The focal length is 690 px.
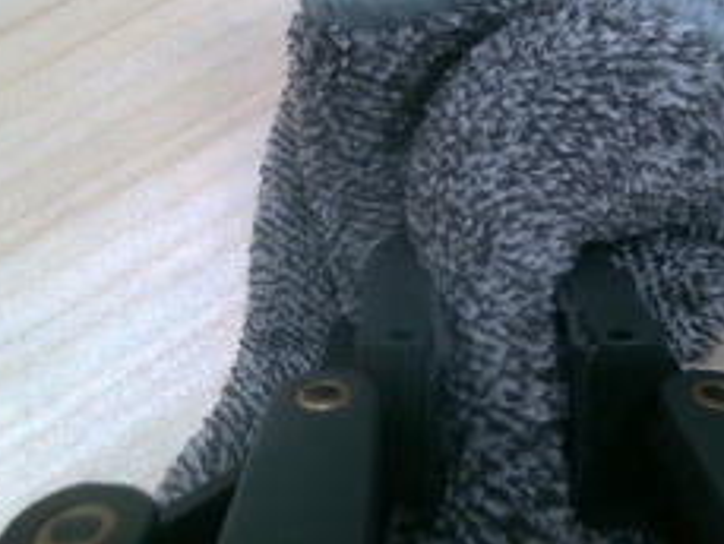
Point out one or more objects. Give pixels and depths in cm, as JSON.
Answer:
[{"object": "grey terry cloth", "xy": [602, 131], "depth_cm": 7.6}]

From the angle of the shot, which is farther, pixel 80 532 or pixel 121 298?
pixel 121 298

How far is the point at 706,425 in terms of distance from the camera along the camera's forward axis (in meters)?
0.062

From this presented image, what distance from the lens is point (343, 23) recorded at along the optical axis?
0.079 metres

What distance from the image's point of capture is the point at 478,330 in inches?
3.03

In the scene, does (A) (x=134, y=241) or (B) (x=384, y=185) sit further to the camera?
(A) (x=134, y=241)

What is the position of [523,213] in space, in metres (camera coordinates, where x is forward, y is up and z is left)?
(0.077, 0.007, -0.019)

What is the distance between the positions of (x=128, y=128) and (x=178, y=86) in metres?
0.012

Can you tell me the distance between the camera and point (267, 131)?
0.419 ft

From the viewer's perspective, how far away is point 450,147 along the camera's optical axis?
0.262ft

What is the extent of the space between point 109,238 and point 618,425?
0.090m

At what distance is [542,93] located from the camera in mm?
76

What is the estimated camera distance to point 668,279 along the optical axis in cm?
8.7

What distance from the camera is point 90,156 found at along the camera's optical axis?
0.412ft

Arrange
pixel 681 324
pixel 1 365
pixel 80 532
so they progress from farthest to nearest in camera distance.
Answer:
pixel 1 365, pixel 681 324, pixel 80 532

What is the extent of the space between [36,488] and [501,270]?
8.4cm

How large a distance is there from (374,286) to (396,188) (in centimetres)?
1.5

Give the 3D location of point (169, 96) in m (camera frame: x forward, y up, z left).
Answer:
(0.128, 0.032, 0.035)
